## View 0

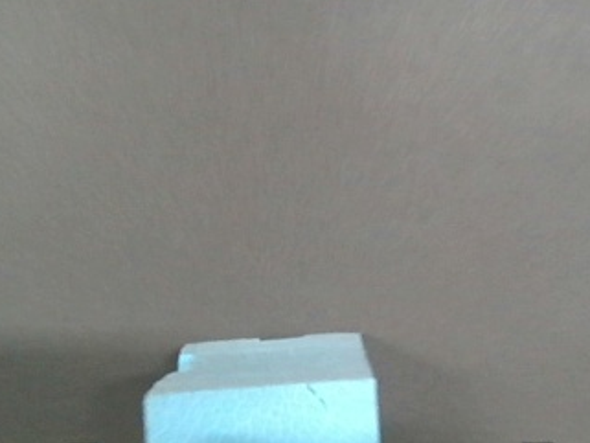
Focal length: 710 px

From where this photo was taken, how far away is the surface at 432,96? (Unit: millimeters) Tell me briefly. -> Estimated at 257 millimeters.
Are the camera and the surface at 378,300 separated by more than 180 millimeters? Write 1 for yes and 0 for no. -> 1
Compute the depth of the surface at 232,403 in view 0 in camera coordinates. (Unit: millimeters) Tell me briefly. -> About 178 millimeters from the camera.
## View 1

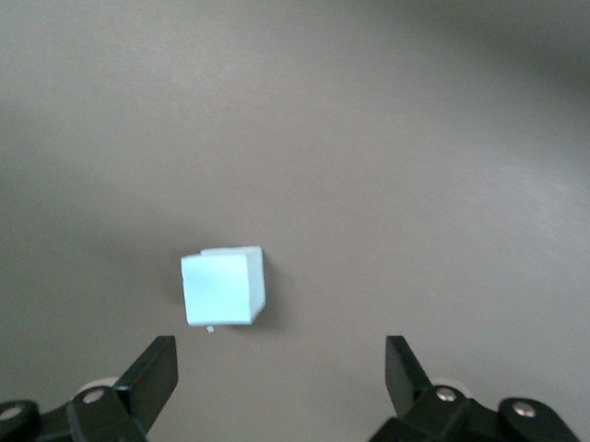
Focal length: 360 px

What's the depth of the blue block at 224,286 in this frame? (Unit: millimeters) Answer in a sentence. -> I'd say 316 millimeters.
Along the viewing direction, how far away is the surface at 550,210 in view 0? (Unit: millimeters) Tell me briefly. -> Around 259 millimeters.
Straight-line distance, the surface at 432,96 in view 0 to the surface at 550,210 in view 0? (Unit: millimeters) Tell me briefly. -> Looks like 61 millimeters.
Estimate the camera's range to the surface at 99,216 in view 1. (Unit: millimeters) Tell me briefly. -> Depth: 388 millimeters.
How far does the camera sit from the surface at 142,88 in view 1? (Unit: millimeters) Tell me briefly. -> Close to 377 millimeters.
